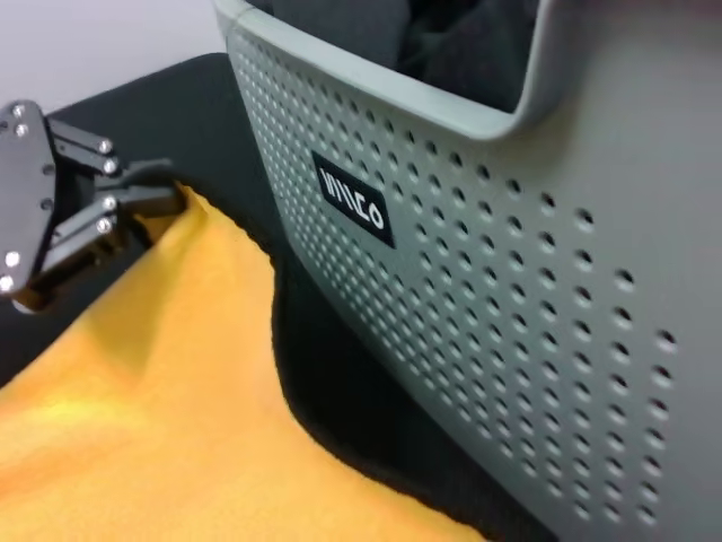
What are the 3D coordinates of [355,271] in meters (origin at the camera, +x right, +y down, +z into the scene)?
(-0.005, -0.001, 0.287)

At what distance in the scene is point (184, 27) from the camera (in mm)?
697

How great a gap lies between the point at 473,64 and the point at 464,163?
0.079 feet

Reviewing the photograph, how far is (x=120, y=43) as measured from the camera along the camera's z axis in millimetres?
668

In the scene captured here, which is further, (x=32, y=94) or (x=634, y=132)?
(x=32, y=94)

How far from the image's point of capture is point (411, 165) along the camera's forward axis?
0.202m

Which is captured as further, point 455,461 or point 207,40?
point 207,40

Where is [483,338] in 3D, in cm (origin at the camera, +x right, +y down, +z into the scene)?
(3.6, 2.0, 21.2)

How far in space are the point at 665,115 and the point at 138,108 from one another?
0.601 m

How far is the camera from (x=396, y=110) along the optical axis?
7.52 inches

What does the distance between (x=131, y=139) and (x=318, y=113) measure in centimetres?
40.0

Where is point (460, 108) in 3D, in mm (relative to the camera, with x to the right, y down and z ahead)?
(22, -39, 162)

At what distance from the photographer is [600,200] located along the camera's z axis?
5.56 inches

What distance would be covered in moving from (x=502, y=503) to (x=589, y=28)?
0.634 feet

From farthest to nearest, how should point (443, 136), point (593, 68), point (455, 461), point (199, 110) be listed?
point (199, 110) → point (455, 461) → point (443, 136) → point (593, 68)

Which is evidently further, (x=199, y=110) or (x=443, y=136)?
(x=199, y=110)

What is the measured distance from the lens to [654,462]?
6.76 inches

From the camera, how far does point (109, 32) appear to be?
25.94 inches

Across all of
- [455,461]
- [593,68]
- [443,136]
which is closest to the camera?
[593,68]

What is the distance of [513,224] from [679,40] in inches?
2.73

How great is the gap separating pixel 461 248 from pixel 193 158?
1.297ft

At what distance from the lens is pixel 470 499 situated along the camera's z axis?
267mm

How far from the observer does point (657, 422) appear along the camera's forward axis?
6.38 inches
